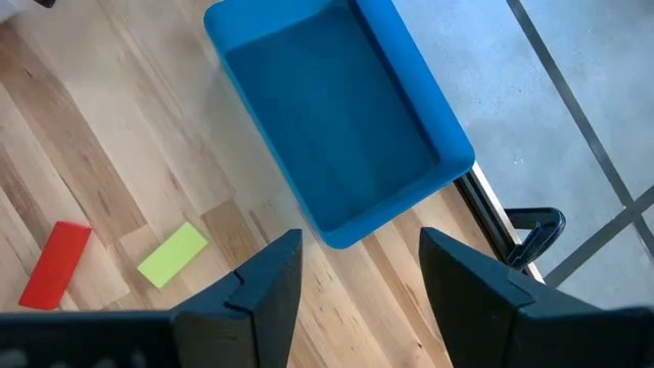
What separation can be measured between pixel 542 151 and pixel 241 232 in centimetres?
162.8

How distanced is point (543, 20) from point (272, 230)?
1.897m

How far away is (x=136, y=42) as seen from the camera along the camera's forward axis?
34.4 cm

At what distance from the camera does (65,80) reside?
0.324m

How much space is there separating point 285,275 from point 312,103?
326 mm

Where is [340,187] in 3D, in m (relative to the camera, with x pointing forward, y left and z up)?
(0.382, -0.010, -0.003)

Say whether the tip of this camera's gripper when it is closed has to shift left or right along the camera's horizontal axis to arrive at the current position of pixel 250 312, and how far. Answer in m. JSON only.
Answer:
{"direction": "left", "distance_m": 0.025}

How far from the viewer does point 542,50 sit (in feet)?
5.275

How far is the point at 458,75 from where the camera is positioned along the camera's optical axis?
57.75 inches

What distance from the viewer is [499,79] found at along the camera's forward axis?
4.995ft

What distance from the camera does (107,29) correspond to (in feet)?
1.110

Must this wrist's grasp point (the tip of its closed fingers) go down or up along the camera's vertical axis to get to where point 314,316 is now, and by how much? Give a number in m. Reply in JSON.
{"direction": "down", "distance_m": 0.123}

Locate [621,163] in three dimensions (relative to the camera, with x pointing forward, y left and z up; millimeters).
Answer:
(1680, -1485, 113)

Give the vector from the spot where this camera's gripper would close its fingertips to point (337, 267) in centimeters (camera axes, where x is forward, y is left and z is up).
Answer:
(25.9, 0.5, -7.3)

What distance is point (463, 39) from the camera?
1494 millimetres

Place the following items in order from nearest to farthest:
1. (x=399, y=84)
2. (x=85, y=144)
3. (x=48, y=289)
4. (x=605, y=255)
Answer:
(x=48, y=289)
(x=85, y=144)
(x=399, y=84)
(x=605, y=255)

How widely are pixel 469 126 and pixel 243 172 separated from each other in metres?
1.324

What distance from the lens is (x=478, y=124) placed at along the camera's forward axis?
1.467m

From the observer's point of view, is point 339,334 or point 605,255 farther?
point 605,255

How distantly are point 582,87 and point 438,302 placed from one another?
81.14 inches

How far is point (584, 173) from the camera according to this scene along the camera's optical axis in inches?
63.15

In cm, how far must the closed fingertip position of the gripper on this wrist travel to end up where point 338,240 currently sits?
21.6

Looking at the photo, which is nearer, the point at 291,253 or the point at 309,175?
the point at 291,253

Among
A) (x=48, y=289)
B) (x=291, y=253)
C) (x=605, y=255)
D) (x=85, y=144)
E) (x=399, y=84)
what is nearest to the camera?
(x=291, y=253)

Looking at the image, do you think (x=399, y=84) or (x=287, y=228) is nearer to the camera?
(x=287, y=228)

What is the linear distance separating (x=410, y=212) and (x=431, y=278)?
0.311 meters

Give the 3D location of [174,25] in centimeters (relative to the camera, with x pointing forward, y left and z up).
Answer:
(35.5, 17.1, 17.3)
